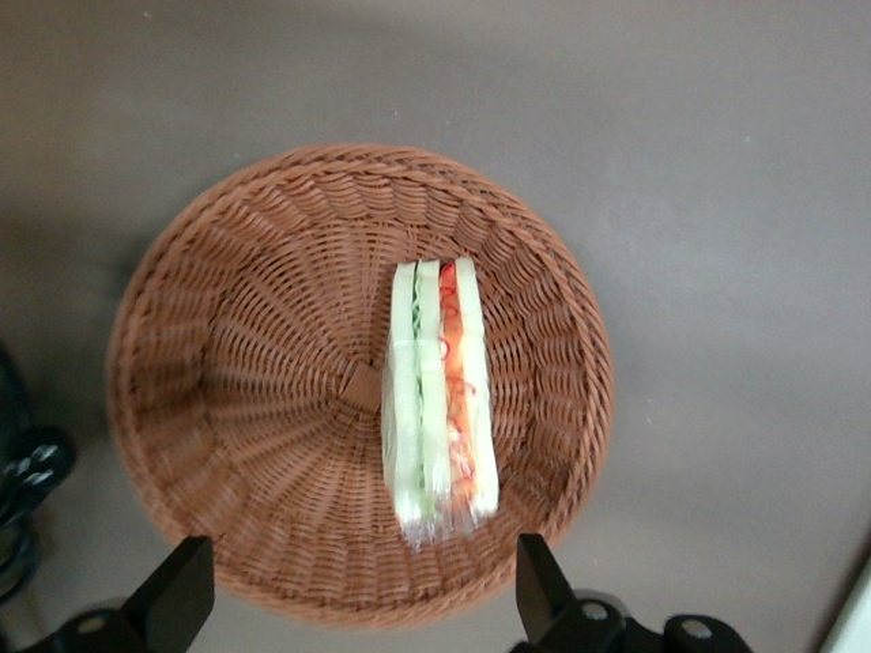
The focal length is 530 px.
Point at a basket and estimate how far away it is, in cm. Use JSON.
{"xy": [245, 354], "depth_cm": 33.8}
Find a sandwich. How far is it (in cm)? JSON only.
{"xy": [438, 395], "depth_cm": 26.2}
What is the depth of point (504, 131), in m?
0.332
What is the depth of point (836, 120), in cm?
33.7
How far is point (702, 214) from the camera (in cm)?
34.4
